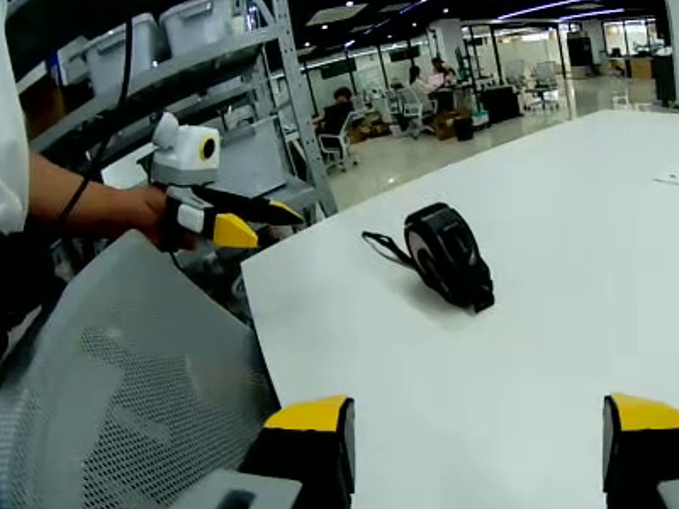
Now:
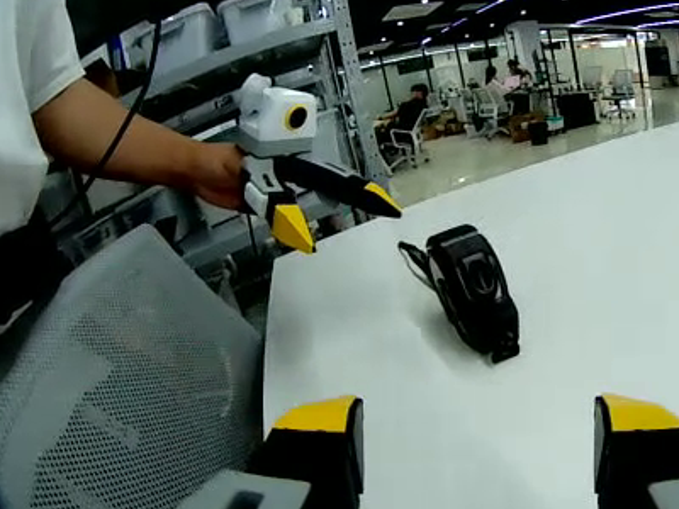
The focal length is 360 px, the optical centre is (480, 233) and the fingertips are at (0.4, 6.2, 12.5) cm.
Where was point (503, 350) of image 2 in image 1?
[481, 301]
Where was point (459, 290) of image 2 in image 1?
[441, 255]
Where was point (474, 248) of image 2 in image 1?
[450, 219]
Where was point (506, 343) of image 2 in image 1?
[483, 295]
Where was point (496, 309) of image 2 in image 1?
[471, 269]
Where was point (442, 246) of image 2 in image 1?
[422, 221]
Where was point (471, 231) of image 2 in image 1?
[443, 207]
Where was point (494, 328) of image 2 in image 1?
[471, 285]
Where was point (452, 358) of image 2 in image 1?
[436, 314]
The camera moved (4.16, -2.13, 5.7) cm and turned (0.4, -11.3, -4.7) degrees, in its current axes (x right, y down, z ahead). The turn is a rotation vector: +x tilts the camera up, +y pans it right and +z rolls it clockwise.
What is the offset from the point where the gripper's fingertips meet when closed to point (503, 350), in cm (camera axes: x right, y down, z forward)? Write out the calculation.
Same point in image 1: (481, 301)
Lens distortion: small
With the camera's turn undone = (481, 301) rotated by (-0.4, 11.3, 4.7) degrees = (547, 308)
Disparity in x = 547 - 503 = 44 px
Pixels from centre = 547 - 480 = 67 px
Depth = (focal length * move right - pixels from centre * move ahead) / disparity = (360 * 4.16 - 67 * 5.7) / 44 = (1497.6 - 381.9) / 44 = 1115.7 / 44 = 25.4 cm
Right of the camera: about 1.7 cm
Down from the camera: about 8.7 cm
From the fingertips = (right, down, depth) - fingertips = (1.7, 8.7, 25.4) - (0.4, 6.2, 12.5) = (1.3, 2.5, 12.9) cm
Between the fingers? no
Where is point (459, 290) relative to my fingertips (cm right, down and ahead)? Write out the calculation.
Same point in image 1: (441, 255)
Lens distortion: small
With the camera's turn undone = (441, 255) rotated by (-0.4, 11.3, 4.7) degrees = (510, 257)
Disparity in x = 510 - 459 = 51 px
Pixels from centre = 510 - 480 = 30 px
Depth = (focal length * move right - pixels from centre * move ahead) / disparity = (360 * 4.16 - 30 * 5.7) / 51 = (1497.6 - 171) / 51 = 1326.6 / 51 = 26.0 cm
Right of the camera: about -1.6 cm
Down from the camera: about 4.3 cm
From the fingertips = (right, down, depth) - fingertips = (-1.6, 4.3, 26.0) - (0.4, 6.2, 12.5) = (-2.0, -1.9, 13.5) cm
Between the fingers? no
